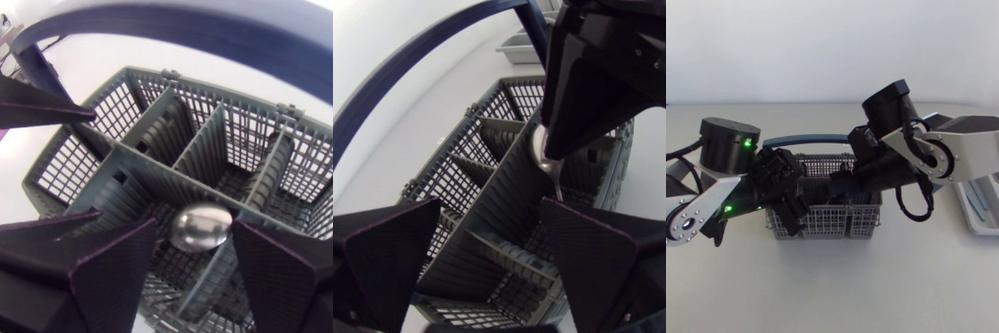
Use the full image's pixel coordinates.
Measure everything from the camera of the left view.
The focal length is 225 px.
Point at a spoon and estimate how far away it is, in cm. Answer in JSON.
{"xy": [199, 227], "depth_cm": 11.6}
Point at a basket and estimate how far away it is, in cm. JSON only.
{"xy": [287, 157], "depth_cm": 15.0}
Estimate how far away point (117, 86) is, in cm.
19.6
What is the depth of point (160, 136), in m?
0.186
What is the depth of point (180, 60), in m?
0.387
